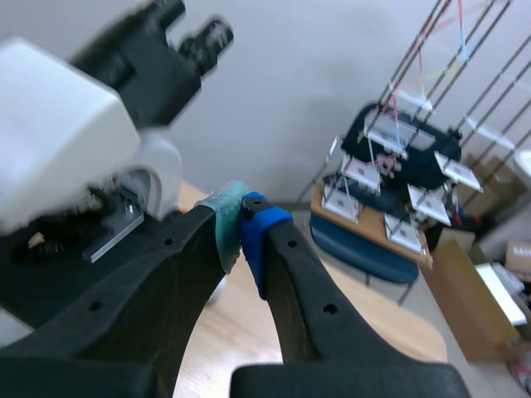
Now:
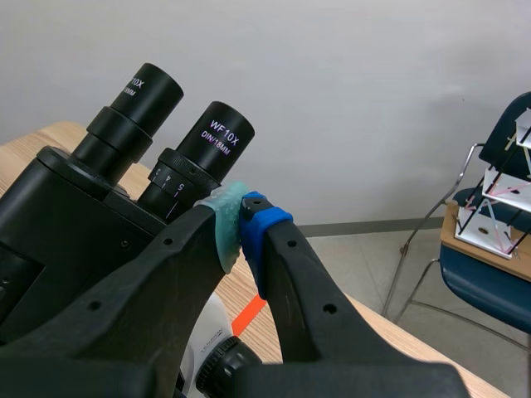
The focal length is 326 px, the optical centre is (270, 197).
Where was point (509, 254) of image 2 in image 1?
[356, 220]
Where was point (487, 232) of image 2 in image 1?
[343, 204]
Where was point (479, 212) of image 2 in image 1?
[338, 188]
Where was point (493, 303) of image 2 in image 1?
[345, 253]
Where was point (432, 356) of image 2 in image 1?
hidden
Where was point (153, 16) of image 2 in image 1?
out of view
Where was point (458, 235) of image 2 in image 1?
[323, 205]
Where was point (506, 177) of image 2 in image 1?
[356, 160]
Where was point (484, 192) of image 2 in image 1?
[342, 170]
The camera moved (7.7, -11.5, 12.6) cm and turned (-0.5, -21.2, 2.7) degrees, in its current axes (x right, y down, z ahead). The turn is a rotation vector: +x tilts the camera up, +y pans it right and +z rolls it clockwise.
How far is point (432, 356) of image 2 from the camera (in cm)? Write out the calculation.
Match in image 1: hidden, so can't triangulate
Depth by eye ≈ 43.9 cm
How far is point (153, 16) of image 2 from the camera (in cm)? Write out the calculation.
Match in image 1: out of view, so can't triangulate
Depth by eye ≈ 79.8 cm
